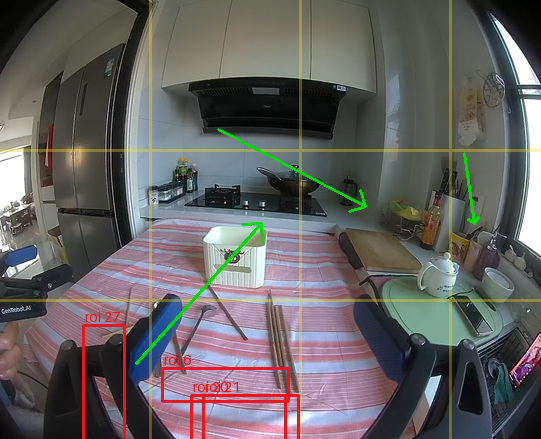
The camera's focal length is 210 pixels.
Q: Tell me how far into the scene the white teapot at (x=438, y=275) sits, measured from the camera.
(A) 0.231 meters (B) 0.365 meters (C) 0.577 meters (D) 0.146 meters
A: (B)
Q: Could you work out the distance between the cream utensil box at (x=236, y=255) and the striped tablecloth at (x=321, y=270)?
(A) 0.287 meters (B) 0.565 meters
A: (A)
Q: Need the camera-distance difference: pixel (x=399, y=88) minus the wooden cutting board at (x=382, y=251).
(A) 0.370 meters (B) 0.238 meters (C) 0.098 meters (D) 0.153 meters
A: (C)
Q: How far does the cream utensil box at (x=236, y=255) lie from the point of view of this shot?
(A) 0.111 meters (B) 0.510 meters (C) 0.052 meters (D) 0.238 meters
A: (B)
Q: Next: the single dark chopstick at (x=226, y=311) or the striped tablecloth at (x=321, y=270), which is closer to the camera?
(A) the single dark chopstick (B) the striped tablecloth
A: (A)
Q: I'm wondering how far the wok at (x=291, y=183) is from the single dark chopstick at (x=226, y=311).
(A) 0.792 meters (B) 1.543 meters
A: (A)
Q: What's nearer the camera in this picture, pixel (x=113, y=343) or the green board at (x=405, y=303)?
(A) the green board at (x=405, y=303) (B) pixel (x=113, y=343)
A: (B)
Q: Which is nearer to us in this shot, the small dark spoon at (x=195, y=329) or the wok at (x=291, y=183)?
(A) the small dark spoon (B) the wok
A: (A)
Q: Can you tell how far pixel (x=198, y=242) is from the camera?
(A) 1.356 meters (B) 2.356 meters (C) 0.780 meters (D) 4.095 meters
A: (C)
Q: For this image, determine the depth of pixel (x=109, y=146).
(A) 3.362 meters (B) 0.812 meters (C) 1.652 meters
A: (B)
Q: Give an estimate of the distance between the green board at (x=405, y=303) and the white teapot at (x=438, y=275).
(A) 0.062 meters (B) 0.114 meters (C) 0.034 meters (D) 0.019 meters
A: (B)
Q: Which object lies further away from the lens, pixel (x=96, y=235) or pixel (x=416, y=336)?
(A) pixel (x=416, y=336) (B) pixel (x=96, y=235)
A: (B)
